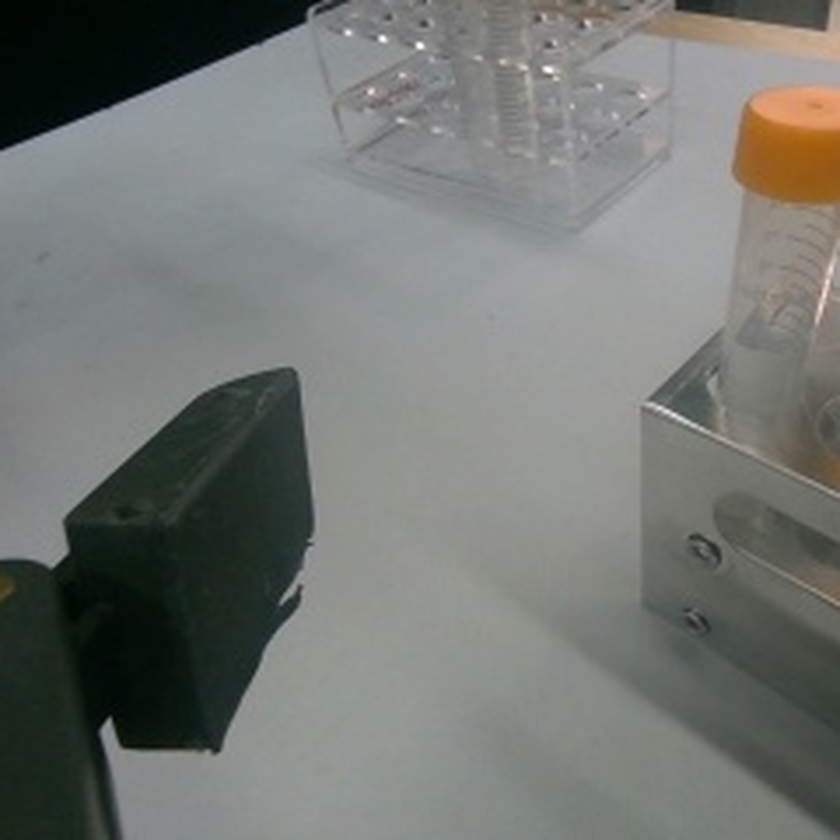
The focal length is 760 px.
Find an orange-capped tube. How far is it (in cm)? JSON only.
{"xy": [810, 127], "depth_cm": 10.9}
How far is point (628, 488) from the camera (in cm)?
23.0
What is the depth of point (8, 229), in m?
0.39
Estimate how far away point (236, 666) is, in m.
0.08
